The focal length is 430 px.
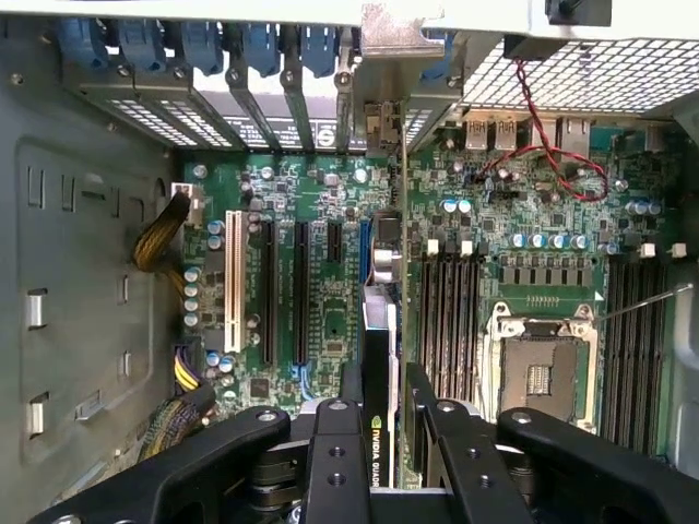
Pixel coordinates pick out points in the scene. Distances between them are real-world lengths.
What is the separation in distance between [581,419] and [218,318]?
0.808ft

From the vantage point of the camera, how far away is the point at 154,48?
0.476ft

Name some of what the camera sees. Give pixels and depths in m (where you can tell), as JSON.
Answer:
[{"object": "motherboard", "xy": [328, 316], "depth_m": 0.274}, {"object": "gpu", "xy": [378, 328]}, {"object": "open computer case", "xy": [89, 219], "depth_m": 0.180}]

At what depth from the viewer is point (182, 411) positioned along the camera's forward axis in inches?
8.02

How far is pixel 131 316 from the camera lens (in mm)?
221

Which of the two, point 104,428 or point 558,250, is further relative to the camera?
point 558,250

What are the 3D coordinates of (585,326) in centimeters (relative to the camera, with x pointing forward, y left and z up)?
(27.5, -15.3, -3.9)

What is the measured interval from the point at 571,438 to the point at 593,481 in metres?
0.01

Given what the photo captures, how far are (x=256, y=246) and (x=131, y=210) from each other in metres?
0.07

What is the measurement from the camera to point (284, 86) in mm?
161

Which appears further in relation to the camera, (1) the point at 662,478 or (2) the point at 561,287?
(2) the point at 561,287

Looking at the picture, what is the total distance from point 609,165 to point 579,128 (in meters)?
0.05

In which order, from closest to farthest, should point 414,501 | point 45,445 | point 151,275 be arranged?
point 414,501, point 45,445, point 151,275

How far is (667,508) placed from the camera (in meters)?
0.07

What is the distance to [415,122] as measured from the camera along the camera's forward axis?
0.20 metres

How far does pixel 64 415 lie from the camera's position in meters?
0.17

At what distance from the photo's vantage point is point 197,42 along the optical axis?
0.14 metres

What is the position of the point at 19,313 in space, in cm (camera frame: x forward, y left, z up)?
(14.1, 11.0, -1.6)
